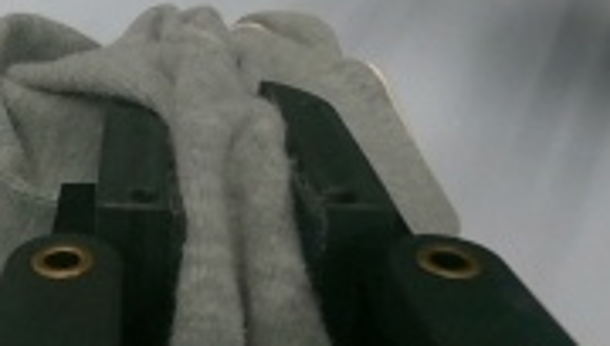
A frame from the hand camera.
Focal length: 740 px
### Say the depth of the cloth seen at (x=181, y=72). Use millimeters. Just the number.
116

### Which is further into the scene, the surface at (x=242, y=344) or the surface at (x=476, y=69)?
surface at (x=476, y=69)

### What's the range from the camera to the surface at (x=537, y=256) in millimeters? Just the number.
358

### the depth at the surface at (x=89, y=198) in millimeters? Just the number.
89

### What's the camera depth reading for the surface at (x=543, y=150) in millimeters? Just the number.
389

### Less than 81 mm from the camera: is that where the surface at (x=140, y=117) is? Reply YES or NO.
NO.

